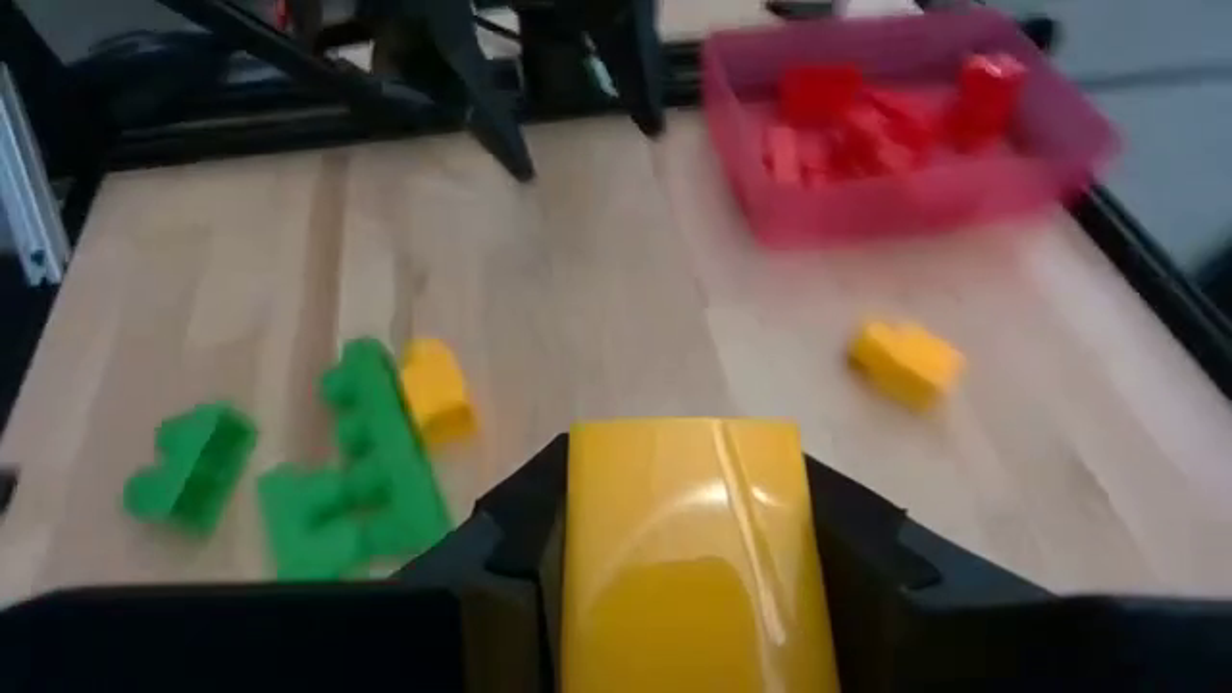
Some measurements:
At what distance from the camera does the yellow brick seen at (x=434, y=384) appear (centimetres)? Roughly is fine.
approximately 34 cm
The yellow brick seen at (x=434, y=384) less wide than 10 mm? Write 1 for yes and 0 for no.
0
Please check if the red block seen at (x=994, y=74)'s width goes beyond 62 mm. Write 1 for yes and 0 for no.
0
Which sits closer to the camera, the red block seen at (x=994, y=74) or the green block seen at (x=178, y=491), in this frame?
the green block
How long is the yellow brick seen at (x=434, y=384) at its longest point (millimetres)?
approximately 62 mm
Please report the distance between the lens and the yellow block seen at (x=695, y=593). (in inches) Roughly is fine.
approximately 3 in
